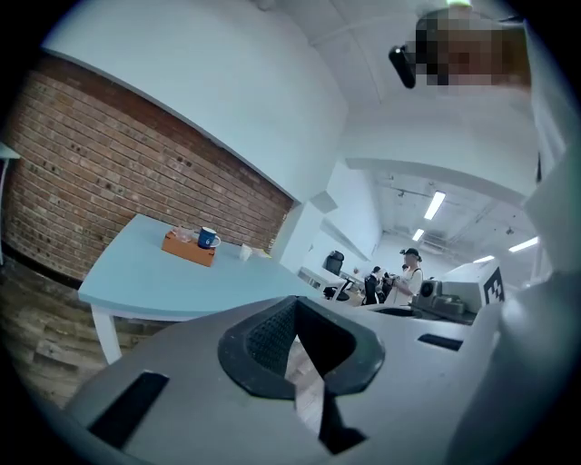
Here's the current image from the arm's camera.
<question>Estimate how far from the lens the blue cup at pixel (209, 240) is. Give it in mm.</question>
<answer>Roughly 586 millimeters</answer>
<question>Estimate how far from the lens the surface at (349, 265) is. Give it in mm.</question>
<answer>Roughly 3541 millimeters</answer>
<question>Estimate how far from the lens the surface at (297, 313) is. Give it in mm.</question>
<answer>Roughly 99 millimeters</answer>
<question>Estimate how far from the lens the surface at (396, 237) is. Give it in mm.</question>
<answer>Roughly 4645 millimeters</answer>
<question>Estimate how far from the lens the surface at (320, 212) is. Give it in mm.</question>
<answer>Roughly 1626 millimeters</answer>
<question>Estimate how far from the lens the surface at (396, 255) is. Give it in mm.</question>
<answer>Roughly 4456 millimeters</answer>
